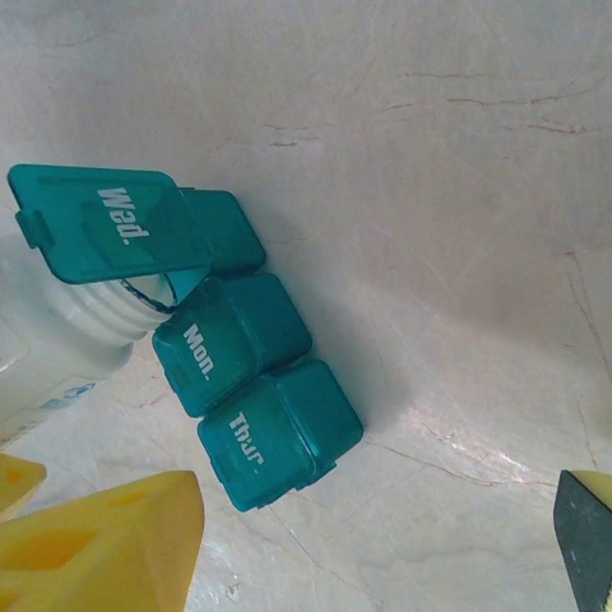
Q1. Give the straight-line distance between the bottle and the tool tip.
1. 17 cm
2. 4 cm
3. 8 cm
4. 2 cm
A1. 3.

